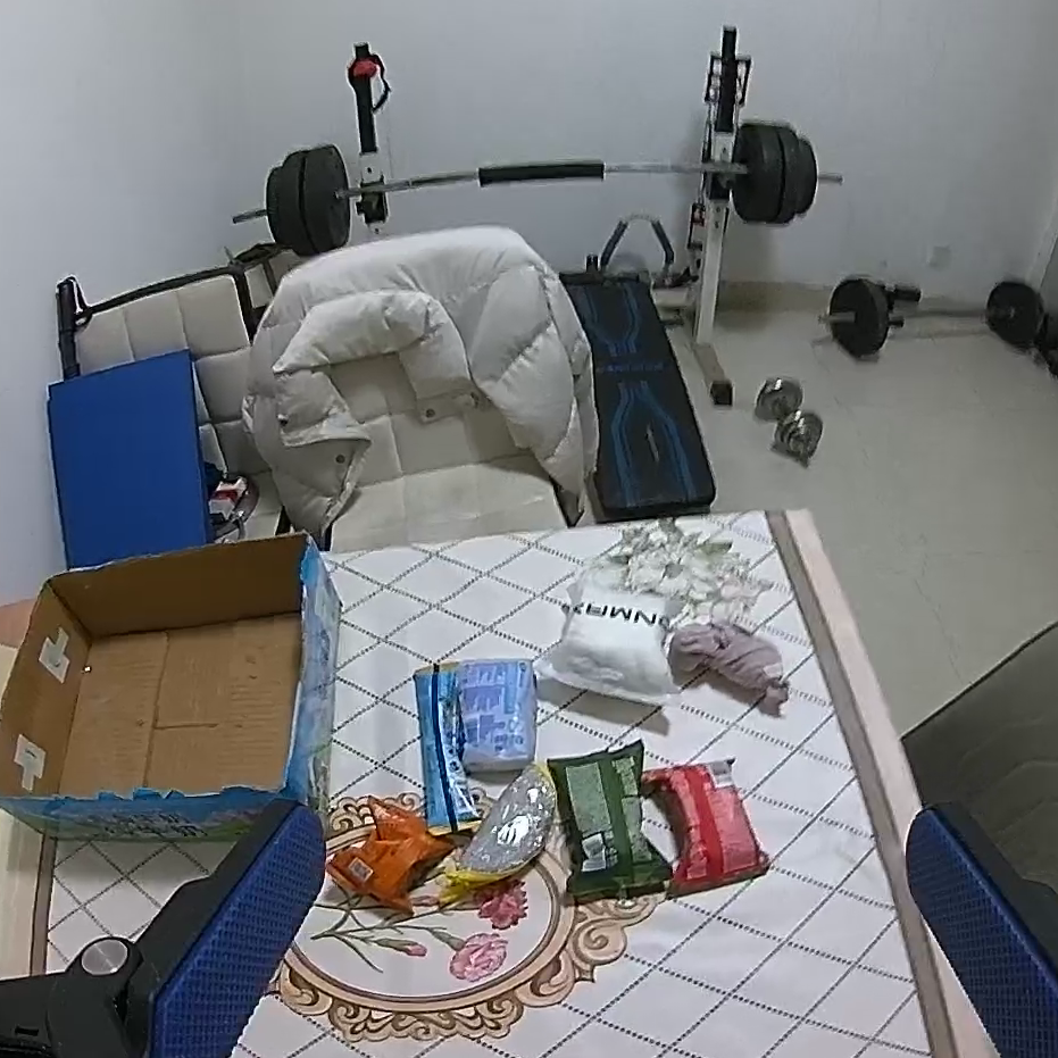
After exchanging the two side halves of this picture, would the right half contain the part of the cardboard box at (167, 697)?
a: yes b: no
Answer: a: yes
If this photo were rotated 90 degrees clockwise, would the red packet at (717, 846) be below or above the blue packet at (496, 692)?
a: below b: above
Answer: a: below
If a strip of tape covers one side edge of the picture far enough to hide the red packet at (717, 846) but not the blue packet at (496, 692), which edge is it on: left or right?
a: left b: right
Answer: b: right
If pixels are streamed from the bottom row upward, does the white pouch arrive before the red packet at (717, 846)?
a: no b: yes
Answer: a: no
